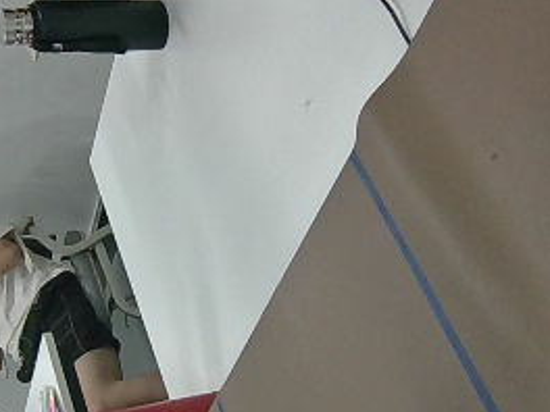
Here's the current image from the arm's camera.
The surface at <209, 356> from the surface at <432, 92>, distance? A rough figure will do. 741 mm
How much distance separates the camera from the surface at <319, 244>? A rough figure will do. 825 mm
What's the distance to the surface at <311, 84> from the camera position? A rough figure will do. 1018 mm
Is it the case that the surface at <209, 356> lies farther from the camera than the surface at <444, 94>? Write 1 for yes and 0 for no. 1
